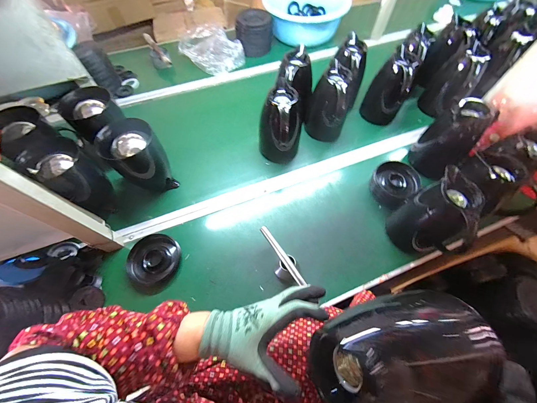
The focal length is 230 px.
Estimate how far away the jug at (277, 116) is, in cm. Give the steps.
Endpoints: (284, 82), (274, 163)
True span ≈ 23.8 cm
Span in the image = √((284 − 274)² + (163 − 82)²) = 82 px
Depth = focal length × true span / span in the image = 230 × 23.8 / 82 = 66.8 cm
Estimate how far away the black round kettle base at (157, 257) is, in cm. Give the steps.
Endpoints: (126, 260), (181, 260)
True span ≈ 13.5 cm
Span in the image = 181 − 126 = 55 px
Depth = focal length × true span / span in the image = 230 × 13.5 / 55 = 56.5 cm
